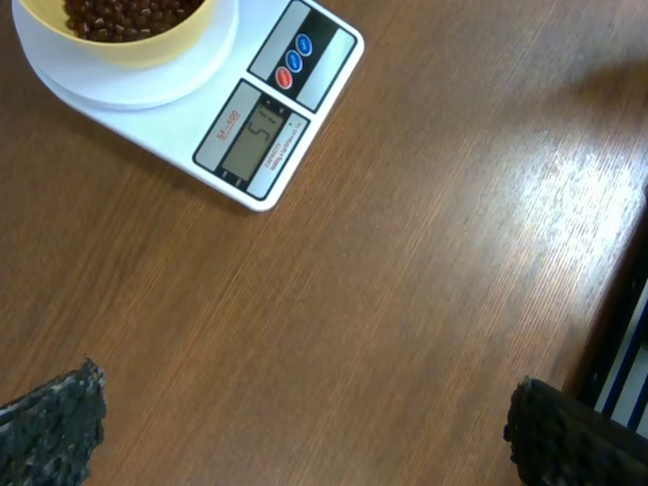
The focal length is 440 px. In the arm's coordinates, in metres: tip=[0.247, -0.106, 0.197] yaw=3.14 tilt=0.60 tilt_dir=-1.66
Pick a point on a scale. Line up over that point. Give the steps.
Scale: pixel (224, 110)
Going straight down, the gripper lands at: (294, 336)
Gap right in the picture ≈ -0.049 m
Gap up in the picture ≈ 0.152 m
Picture right, in the arm's axes = (cos(yaw), sin(yaw)) = (cos(3.14), sin(3.14)) = (-1.000, 0.002)
Picture up, in the arm's axes = (-sin(yaw), cos(yaw)) = (-0.002, -1.000)
Move = gap right * picture right + gap up * picture up = -0.049 * (-1.000, 0.002) + 0.152 * (-0.002, -1.000) = (0.049, -0.152) m
New position = tip + move = (0.247, -0.106) + (0.049, -0.152) = (0.296, -0.258) m
Length of the move = sqrt(0.049^2 + (-0.152)^2) = 0.160 m
Lined up to begin with (within 0.02 m)? 0.160 >= 0.02, so no
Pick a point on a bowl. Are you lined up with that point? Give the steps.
Bowl: pixel (153, 51)
Going straight down, the gripper lands at: (294, 336)
Gap right in the picture ≈ -0.084 m
Gap up in the picture ≈ 0.164 m
Picture right, in the arm's axes = (cos(yaw), sin(yaw)) = (cos(3.14), sin(3.14)) = (-1.000, 0.002)
Picture up, in the arm's axes = (-sin(yaw), cos(yaw)) = (-0.002, -1.000)
Move = gap right * picture right + gap up * picture up = -0.084 * (-1.000, 0.002) + 0.164 * (-0.002, -1.000) = (0.084, -0.164) m
New position = tip + move = (0.247, -0.106) + (0.084, -0.164) = (0.331, -0.270) m
Length of the move = sqrt(0.084^2 + (-0.164)^2) = 0.184 m
Lined up (within 0.02 m)? 0.184 >= 0.02, so no
